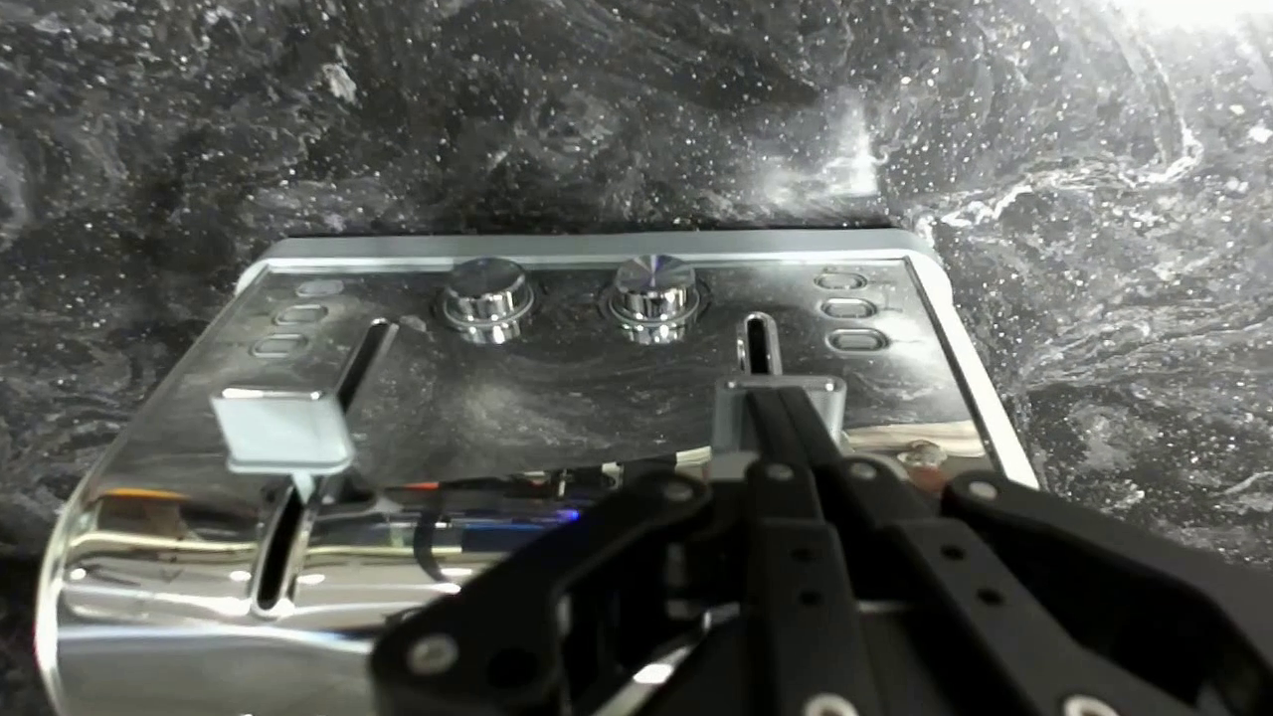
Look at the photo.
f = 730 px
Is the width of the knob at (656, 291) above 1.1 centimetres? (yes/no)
Yes
